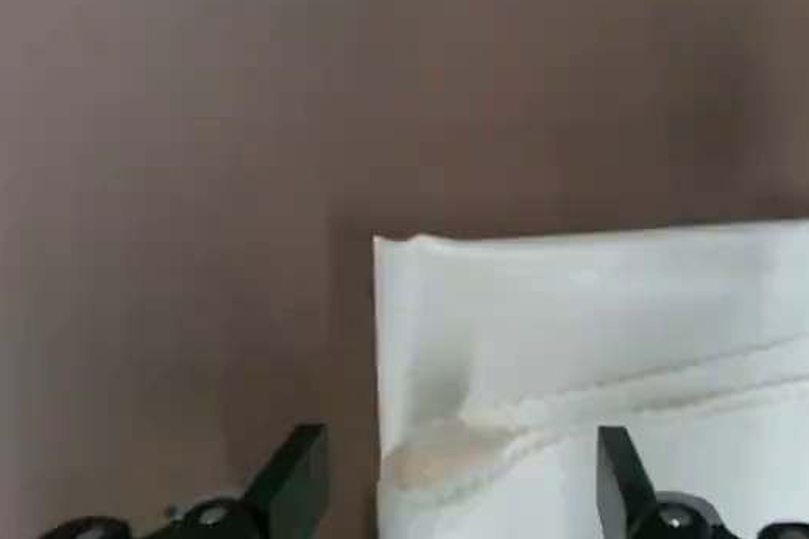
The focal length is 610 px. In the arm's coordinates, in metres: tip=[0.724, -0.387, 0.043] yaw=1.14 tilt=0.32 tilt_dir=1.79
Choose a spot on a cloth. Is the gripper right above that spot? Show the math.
Cloth: at (794, 369)
Going straight down, the gripper lands at: (445, 419)
Error right in the image: about 0.126 m
Error up in the image: about 0.011 m
Image right, in the arm's axes = (cos(yaw), sin(yaw)) = (cos(1.14), sin(1.14)) = (0.418, 0.909)
Image up, in the arm's axes = (-sin(yaw), cos(yaw)) = (-0.909, 0.418)
Move = error right * image right + error up * image up = 0.126 * (0.418, 0.909) + 0.011 * (-0.909, 0.418) = (0.043, 0.119) m
New position = tip + move = (0.724, -0.387) + (0.043, 0.119) = (0.767, -0.268) m
Length of the move = sqrt(0.043^2 + 0.119^2) = 0.127 m
Lined up (within 0.02 m)? 0.127 >= 0.02, so no
